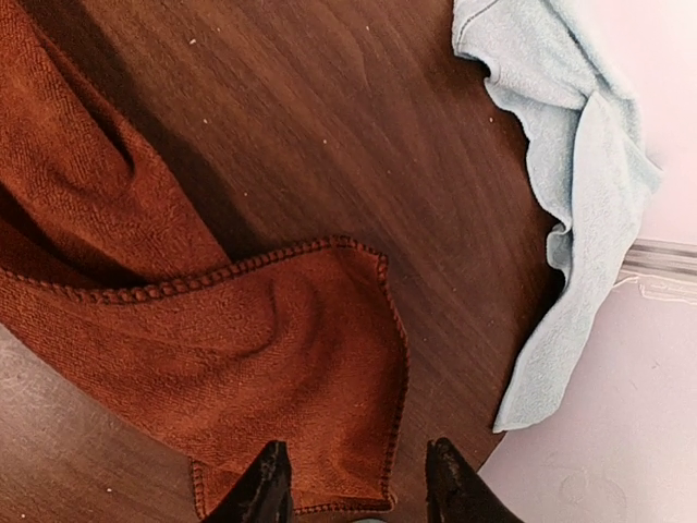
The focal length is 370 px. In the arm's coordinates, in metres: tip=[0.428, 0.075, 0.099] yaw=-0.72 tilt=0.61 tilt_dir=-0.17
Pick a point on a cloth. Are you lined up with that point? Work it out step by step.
Cloth: pixel (594, 179)
Where the gripper would land if lowered vertically: (276, 372)
Gap right in the image: about 0.266 m
Gap up in the image: about 0.099 m
Image right, in the arm's axes = (cos(yaw), sin(yaw)) = (cos(-0.72), sin(-0.72)) = (0.752, -0.659)
Image up, in the arm's axes = (-sin(yaw), cos(yaw)) = (0.659, 0.752)
Move = gap right * image right + gap up * image up = 0.266 * (0.752, -0.659) + 0.099 * (0.659, 0.752) = (0.265, -0.101) m
New position = tip + move = (0.428, 0.075) + (0.265, -0.101) = (0.693, -0.026) m
Length of the move = sqrt(0.265^2 + (-0.101)^2) = 0.284 m
Lined up (within 0.02 m)? 0.284 >= 0.02, so no
